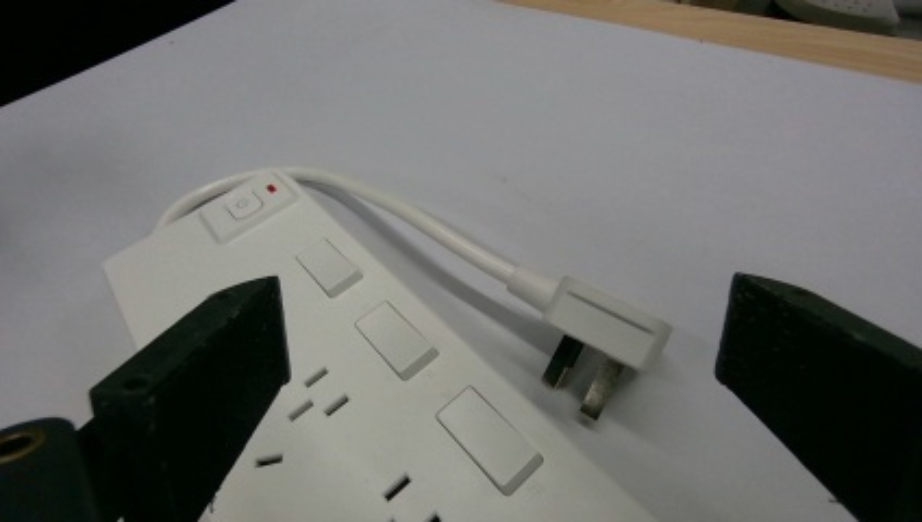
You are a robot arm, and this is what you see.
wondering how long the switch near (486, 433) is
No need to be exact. 1 inch
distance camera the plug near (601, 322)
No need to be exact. 5 inches
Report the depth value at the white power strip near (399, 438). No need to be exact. 5 inches
